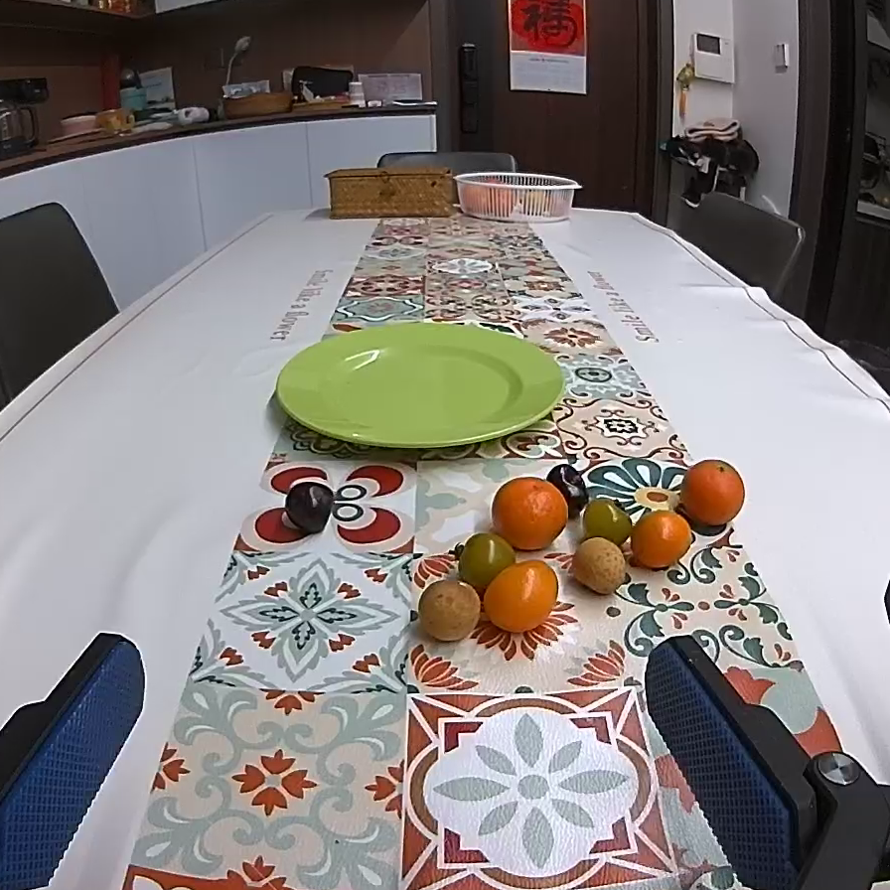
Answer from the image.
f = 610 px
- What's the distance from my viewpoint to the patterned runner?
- about 7.0 in
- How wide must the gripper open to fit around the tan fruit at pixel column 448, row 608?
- about 1.1 in
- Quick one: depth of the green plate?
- about 19.1 in
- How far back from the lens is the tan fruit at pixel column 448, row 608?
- about 10.1 in
